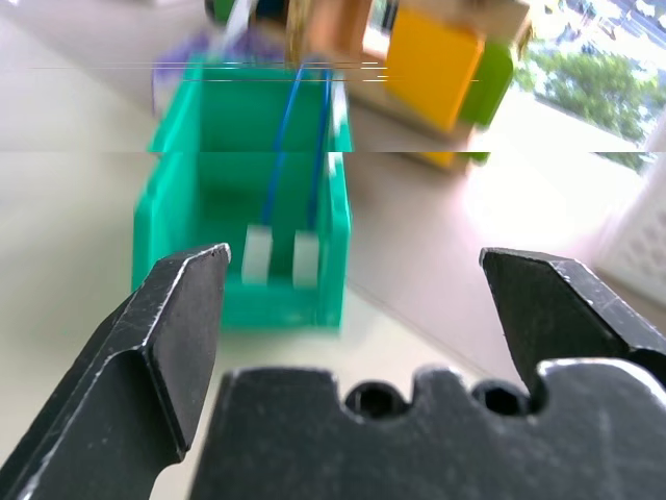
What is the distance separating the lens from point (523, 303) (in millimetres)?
84

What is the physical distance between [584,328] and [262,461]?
54mm

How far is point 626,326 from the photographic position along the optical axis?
61 mm

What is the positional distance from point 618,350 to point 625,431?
0.018 m

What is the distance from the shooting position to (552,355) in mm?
73

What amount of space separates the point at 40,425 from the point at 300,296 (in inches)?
6.65

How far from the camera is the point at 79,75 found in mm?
425

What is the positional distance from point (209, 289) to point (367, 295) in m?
0.192

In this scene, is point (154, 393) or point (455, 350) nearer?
point (154, 393)

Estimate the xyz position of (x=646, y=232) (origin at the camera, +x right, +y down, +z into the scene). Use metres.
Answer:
(0.207, -0.011, 0.263)

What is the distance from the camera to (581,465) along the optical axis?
0.042 m

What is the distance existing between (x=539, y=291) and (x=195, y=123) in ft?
0.854

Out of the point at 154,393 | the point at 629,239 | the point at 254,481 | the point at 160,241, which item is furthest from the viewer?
the point at 629,239

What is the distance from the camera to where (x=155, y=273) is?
0.244 ft

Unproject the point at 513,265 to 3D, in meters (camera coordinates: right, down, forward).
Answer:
(0.040, 0.003, 0.088)

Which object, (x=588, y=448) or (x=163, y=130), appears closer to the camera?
(x=588, y=448)

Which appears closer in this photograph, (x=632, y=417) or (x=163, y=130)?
(x=632, y=417)

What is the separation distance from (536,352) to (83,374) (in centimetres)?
7.7

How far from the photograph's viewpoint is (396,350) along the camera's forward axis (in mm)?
247

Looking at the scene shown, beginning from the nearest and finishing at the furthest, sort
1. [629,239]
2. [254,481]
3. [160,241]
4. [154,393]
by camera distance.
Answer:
[254,481]
[154,393]
[160,241]
[629,239]

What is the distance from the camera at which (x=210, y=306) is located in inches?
3.43

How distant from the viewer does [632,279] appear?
0.916 ft

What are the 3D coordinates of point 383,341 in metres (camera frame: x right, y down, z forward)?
(0.034, 0.056, 0.249)
